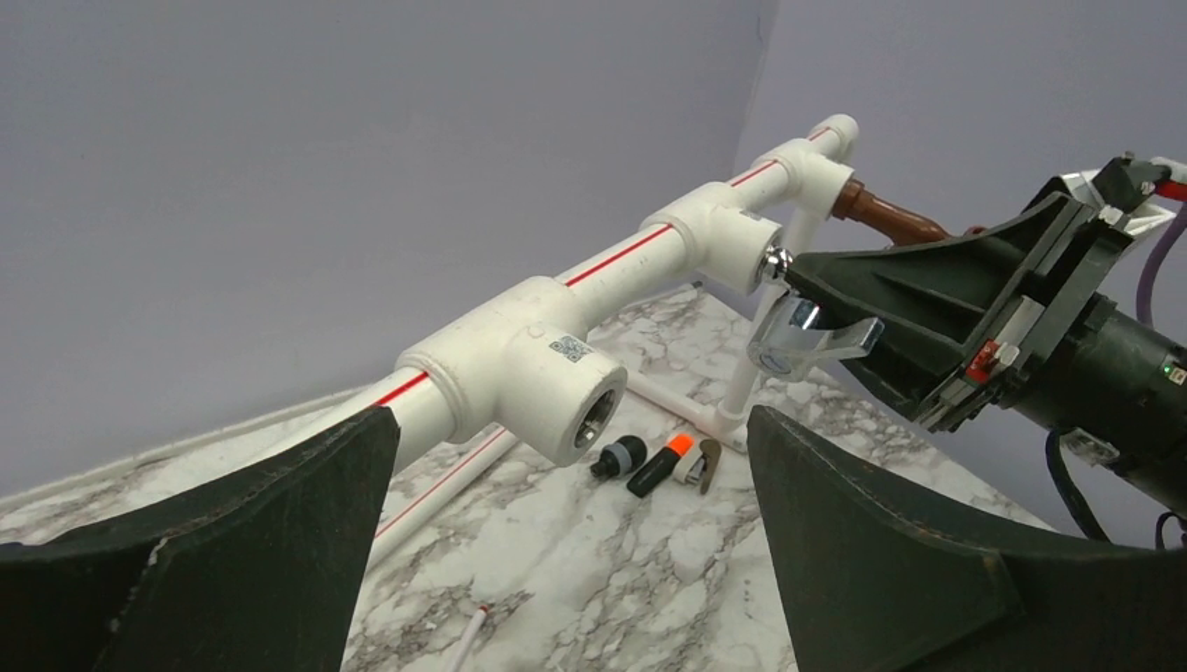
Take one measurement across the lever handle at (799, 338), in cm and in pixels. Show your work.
Real size ≈ 4.3 cm
Opposite edges: (759, 327), (857, 356)
Size in pixels = √((857 − 759)² + (356 − 327)²) = 102 px
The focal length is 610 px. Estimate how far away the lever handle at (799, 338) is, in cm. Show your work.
Depth = focal length × real size ÷ size in pixels = 610 × 4.3 ÷ 102 = 25.7 cm
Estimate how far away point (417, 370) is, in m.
0.183
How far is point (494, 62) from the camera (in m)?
0.613
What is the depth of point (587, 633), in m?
0.523
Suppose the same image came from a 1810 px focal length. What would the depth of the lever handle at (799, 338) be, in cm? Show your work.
Depth = focal length × real size ÷ size in pixels = 1810 × 4.3 ÷ 102 = 76.3 cm
